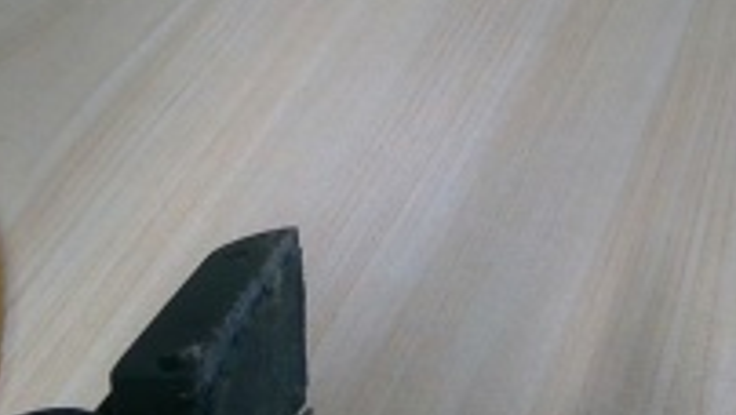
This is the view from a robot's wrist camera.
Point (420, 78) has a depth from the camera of 0.191 m.
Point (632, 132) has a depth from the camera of 0.174 m.
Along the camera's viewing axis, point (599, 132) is 0.175 m out.
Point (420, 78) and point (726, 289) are 0.086 m apart.
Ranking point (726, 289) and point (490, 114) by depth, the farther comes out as point (490, 114).
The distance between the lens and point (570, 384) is 0.142 m.
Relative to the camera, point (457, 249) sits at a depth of 0.162 m.
